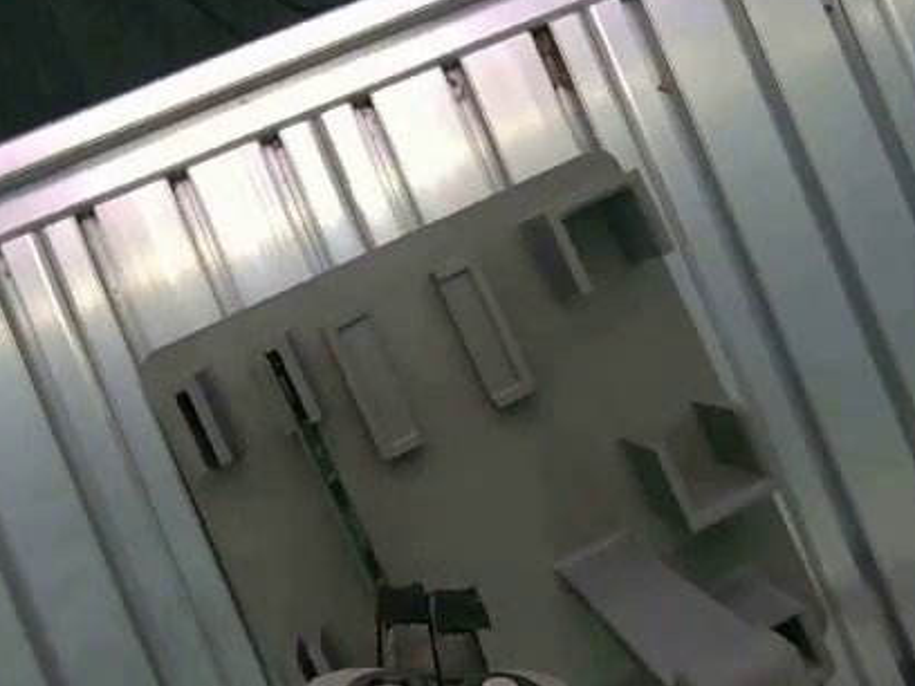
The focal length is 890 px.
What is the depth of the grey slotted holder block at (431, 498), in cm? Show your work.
Physical size ≈ 20.7 cm
Endpoints: (234, 586), (713, 373)
Apparent size = sqrt((713 - 234)^2 + (586 - 373)^2) = 524 px
Depth = focal length * physical size / apparent size = 890 * 20.7 / 524 = 35.2 cm
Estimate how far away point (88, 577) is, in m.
0.349
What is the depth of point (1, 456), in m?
0.350
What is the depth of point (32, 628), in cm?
34.8
